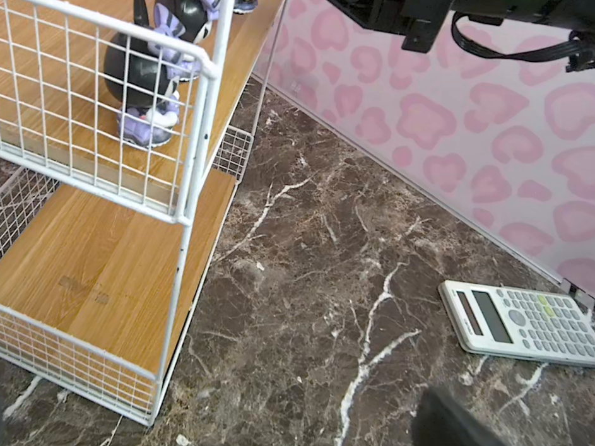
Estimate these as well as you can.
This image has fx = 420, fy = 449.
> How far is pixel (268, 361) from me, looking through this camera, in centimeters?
42.9 centimeters from the camera.
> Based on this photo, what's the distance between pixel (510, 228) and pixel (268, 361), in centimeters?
About 48.1 centimeters.
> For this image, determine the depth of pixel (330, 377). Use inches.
17.4 inches or so.
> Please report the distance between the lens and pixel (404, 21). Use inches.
About 9.2 inches from the camera.
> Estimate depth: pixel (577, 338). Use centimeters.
I'd estimate 57.2 centimeters.
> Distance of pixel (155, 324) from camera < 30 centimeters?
nope
